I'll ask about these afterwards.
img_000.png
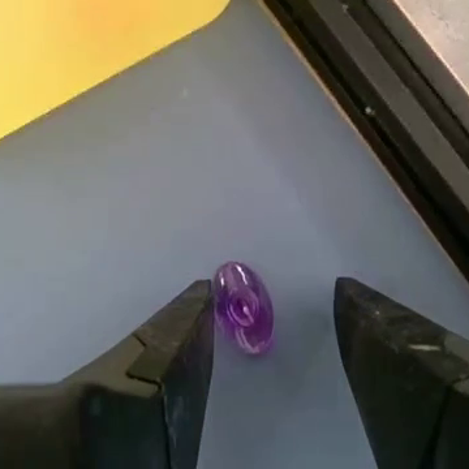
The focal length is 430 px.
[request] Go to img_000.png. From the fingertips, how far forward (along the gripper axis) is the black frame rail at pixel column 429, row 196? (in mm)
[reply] 18 mm
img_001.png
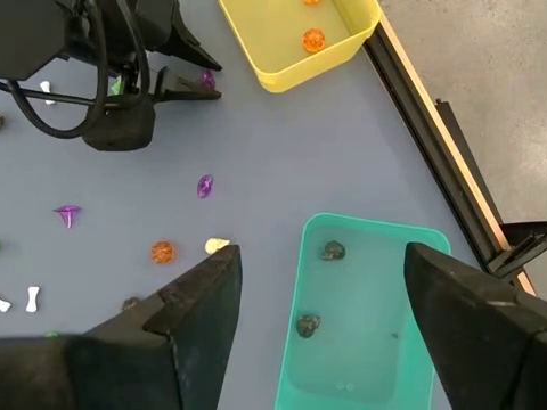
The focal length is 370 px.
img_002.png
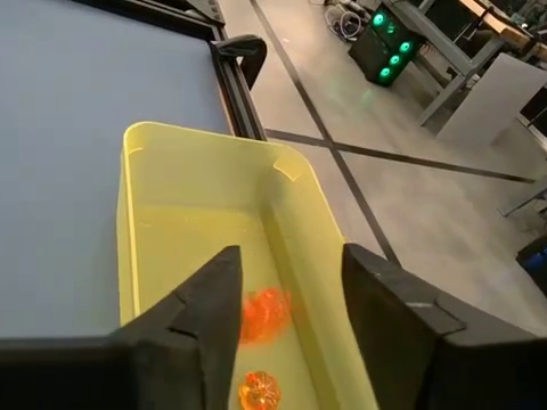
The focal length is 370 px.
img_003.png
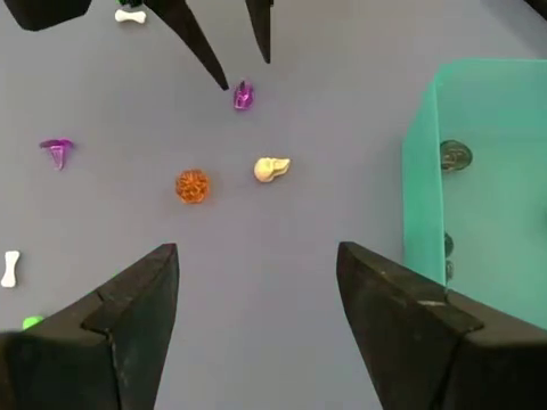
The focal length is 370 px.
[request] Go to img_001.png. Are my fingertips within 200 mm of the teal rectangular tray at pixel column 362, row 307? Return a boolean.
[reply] false
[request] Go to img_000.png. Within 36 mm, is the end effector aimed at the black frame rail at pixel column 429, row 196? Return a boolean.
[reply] false
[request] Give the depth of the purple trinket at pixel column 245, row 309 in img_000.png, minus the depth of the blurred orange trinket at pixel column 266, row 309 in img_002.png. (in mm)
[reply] -131 mm
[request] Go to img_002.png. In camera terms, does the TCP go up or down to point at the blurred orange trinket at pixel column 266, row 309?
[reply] down
